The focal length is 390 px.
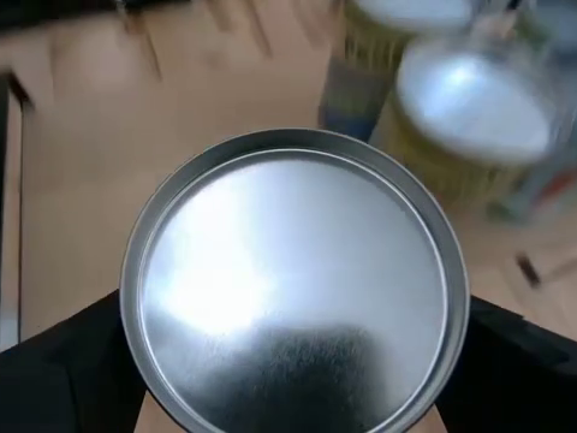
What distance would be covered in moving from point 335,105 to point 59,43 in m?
0.471

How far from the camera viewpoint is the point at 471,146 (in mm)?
154

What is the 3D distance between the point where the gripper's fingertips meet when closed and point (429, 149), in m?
0.090

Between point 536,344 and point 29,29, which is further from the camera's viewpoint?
point 29,29

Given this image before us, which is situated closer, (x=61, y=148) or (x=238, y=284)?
(x=238, y=284)

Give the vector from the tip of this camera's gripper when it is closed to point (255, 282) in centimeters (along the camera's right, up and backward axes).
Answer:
(-0.6, 0.6, 2.8)

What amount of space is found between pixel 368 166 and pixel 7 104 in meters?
0.246

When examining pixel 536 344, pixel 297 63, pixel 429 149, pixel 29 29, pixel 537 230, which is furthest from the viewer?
pixel 29 29

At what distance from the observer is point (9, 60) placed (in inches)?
19.20

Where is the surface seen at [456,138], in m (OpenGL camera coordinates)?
(0.063, 0.029, -0.155)

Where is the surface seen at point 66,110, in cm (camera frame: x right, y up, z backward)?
(-16.2, 7.8, -27.0)

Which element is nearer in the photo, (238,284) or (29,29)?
(238,284)

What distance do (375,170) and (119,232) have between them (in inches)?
7.31

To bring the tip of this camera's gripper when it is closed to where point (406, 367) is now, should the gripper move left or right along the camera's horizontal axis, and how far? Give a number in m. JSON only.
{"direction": "right", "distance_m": 0.023}

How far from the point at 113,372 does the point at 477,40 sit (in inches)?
7.71

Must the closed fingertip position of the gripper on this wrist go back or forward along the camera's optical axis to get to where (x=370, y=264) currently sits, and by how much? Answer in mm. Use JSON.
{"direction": "back", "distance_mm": 26}

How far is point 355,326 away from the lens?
0.079 m

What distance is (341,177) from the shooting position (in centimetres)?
9.1

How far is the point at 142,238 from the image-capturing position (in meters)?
0.081

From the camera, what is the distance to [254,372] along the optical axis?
0.074 metres

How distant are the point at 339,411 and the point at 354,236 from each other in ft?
0.114

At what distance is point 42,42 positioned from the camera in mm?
508

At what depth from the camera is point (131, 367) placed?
0.078 m

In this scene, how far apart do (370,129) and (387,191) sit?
0.507ft

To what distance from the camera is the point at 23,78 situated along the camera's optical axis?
18.64 inches

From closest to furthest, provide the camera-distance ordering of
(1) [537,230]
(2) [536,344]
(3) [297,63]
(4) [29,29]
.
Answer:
(2) [536,344] → (1) [537,230] → (3) [297,63] → (4) [29,29]

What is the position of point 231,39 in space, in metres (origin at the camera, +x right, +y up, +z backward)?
(-0.079, 0.245, -0.534)
